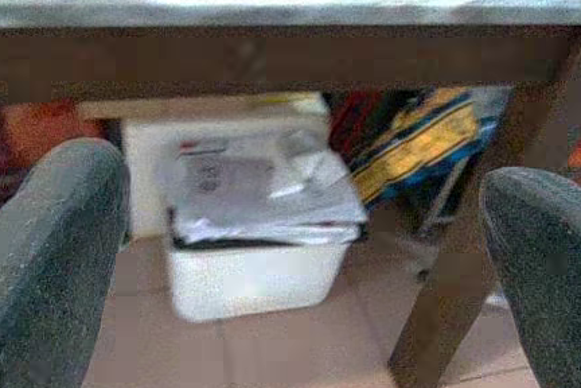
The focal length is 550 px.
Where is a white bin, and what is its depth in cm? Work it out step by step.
Pixel: (217, 283)
Opposite edges: (169, 278), (332, 285)
Apparent size = √((332 − 169)² + (285 − 278)²) = 163 px
Physical size ≈ 28.8 cm
Distance = focal length × physical size / apparent size = 550 × 28.8 / 163 = 97.2 cm
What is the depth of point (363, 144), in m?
1.070
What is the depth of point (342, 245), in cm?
89.2
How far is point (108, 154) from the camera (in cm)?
9.4
